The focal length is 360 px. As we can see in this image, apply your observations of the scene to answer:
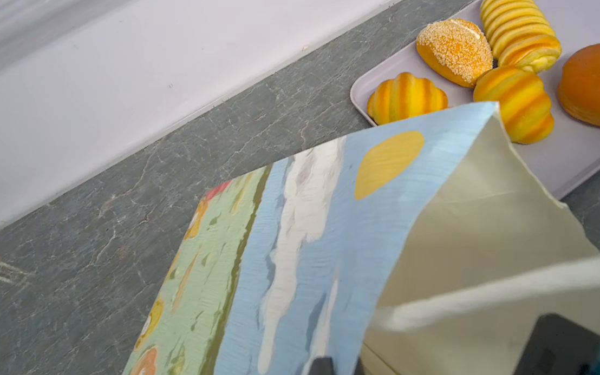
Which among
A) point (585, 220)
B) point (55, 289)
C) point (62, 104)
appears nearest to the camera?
point (585, 220)

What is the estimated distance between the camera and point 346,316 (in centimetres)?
9.5

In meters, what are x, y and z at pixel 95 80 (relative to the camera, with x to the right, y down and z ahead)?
(-0.281, -0.140, 0.525)

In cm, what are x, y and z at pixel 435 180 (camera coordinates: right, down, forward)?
(4.0, -0.2, 10.4)

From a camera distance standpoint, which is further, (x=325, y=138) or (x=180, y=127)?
(x=180, y=127)

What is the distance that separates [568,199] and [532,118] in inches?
3.23

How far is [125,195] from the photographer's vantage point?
0.537 meters

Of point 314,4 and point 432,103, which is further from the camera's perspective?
point 314,4

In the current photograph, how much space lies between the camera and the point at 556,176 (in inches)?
13.58

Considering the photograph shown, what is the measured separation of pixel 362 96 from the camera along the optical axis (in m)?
0.481

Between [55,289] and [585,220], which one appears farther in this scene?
[55,289]

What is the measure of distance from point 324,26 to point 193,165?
292 millimetres

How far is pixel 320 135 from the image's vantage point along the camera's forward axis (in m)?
0.475

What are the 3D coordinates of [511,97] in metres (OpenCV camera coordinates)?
(0.215, -0.086, 0.351)

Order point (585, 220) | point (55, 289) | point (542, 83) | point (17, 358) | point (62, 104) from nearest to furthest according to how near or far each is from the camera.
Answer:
point (585, 220), point (542, 83), point (17, 358), point (55, 289), point (62, 104)

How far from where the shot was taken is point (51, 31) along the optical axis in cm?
47.0

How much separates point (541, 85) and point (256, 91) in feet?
1.238

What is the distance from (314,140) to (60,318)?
364mm

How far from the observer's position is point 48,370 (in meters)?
0.433

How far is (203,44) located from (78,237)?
305mm

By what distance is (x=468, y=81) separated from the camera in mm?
416

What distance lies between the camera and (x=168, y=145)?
56.4 cm

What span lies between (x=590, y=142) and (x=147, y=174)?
55.2 cm
